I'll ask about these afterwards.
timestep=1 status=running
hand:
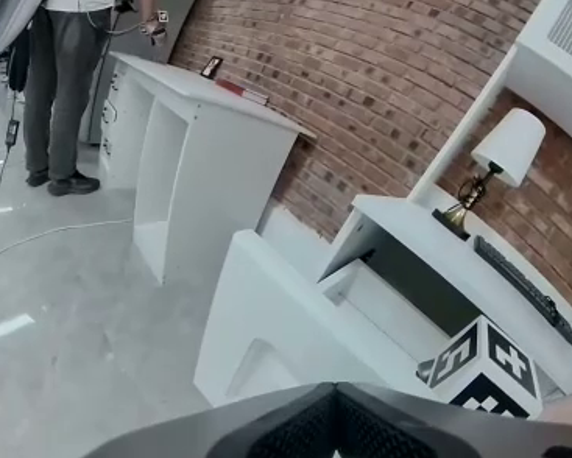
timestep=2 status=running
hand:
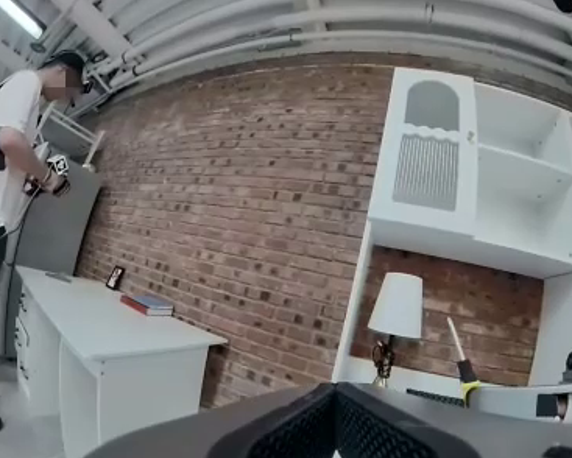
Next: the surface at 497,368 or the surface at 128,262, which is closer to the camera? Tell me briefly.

Should be the surface at 497,368.

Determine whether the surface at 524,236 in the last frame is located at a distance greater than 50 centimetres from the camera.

Yes.

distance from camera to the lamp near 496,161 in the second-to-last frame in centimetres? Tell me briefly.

I'd say 43.5 centimetres.

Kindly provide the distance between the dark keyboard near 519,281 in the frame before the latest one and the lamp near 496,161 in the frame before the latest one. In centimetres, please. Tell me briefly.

That's roughly 32.2 centimetres.

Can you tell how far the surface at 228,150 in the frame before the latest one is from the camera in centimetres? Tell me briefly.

The depth is 80.1 centimetres.

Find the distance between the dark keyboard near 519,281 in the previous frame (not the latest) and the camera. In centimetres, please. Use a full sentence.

The camera is 42.0 centimetres from the dark keyboard near 519,281 in the previous frame (not the latest).

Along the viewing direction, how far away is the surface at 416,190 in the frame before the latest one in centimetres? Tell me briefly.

Looks like 55.1 centimetres.

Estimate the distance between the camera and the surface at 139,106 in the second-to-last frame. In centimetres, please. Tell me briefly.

About 120.2 centimetres from the camera.

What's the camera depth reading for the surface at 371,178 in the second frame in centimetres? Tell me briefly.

Approximately 101.0 centimetres.

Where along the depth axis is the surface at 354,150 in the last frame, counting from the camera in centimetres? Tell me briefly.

Close to 108.9 centimetres.

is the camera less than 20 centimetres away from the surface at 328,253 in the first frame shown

No.

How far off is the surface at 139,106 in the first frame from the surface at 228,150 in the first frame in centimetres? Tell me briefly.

The distance is about 85.0 centimetres.

